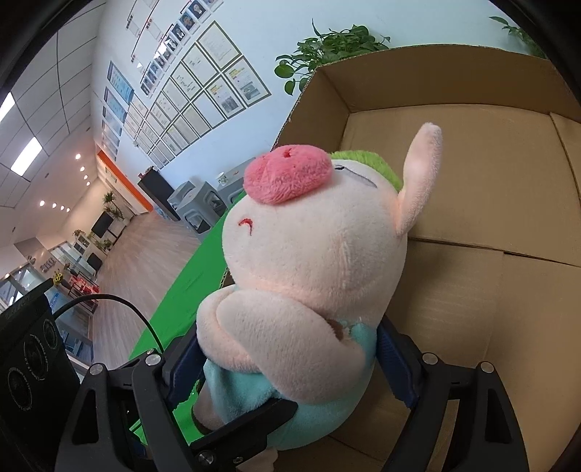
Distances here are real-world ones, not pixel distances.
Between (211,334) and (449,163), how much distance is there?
0.566ft

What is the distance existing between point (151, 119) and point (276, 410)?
2.582 m

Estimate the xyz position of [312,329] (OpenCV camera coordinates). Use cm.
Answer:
(0.7, 2.5, 6.8)

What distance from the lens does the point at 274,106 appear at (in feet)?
3.584

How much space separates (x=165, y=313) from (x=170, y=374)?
1.079 ft

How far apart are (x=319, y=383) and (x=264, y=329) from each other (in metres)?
0.028

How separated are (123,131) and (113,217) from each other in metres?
3.821

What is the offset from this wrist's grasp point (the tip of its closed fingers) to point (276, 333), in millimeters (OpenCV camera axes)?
(-6, -11, -63)

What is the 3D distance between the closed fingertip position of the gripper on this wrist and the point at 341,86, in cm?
20.6

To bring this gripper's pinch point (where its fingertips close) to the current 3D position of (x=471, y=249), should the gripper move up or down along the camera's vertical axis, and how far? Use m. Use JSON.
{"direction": "up", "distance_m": 0.037}

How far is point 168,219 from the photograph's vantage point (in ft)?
11.022

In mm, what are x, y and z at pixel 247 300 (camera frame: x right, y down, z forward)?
(-15, 16, 72)

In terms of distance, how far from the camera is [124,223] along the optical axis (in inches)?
195.69

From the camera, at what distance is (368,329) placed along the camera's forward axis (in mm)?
84

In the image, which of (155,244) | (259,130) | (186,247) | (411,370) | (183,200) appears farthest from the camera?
(155,244)

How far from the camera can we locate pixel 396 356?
0.241 feet

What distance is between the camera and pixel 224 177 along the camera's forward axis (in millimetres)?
1372

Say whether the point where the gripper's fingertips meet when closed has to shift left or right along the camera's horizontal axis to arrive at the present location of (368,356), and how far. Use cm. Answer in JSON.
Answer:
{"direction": "right", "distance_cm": 3.1}

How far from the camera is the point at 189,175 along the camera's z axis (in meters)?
2.256

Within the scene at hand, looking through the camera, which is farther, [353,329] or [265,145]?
[265,145]

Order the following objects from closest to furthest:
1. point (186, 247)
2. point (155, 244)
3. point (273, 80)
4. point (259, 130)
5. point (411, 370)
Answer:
1. point (411, 370)
2. point (273, 80)
3. point (259, 130)
4. point (186, 247)
5. point (155, 244)

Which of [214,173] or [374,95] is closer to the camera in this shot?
[374,95]

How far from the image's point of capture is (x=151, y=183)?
107.61 inches

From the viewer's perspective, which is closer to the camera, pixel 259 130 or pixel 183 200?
pixel 259 130

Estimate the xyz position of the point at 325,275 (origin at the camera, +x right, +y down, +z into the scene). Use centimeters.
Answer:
(1.1, 0.8, 7.2)

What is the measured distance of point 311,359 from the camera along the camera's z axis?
65 mm

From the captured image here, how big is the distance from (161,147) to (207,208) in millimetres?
1185
